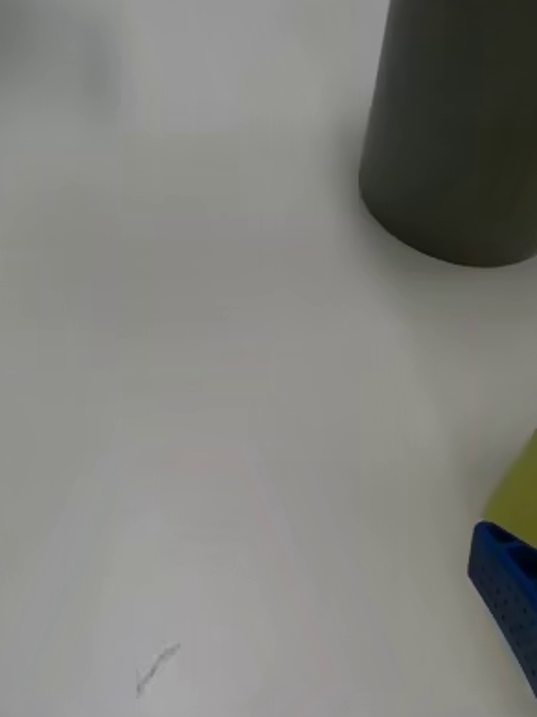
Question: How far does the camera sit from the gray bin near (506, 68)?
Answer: 0.394 meters

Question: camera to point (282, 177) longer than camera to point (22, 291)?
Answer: Yep

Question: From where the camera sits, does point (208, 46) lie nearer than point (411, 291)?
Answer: Nope

